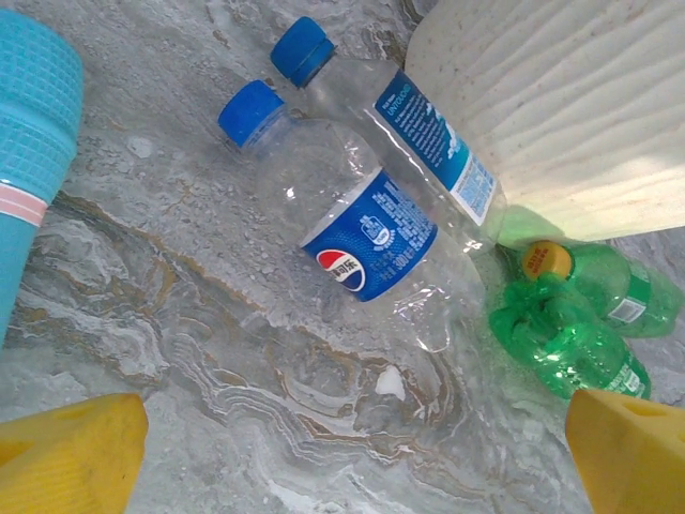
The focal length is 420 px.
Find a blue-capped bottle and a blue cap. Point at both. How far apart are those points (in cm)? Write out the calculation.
Blue-capped bottle: at (336, 206), depth ≈ 18.7 cm
Blue cap: at (303, 48), depth ≈ 20.8 cm
Difference in the image plane ≈ 8.3 cm
Depth difference = 20.8 - 18.7 = 2.1 cm
Straight-line distance = sqrt(difference in the image plane^2 + depth difference^2) = sqrt(8.3^2 + 2.1^2) = 8.6 cm
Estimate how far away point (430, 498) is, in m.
0.238
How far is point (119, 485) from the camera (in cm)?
8.5
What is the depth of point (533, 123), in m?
0.230
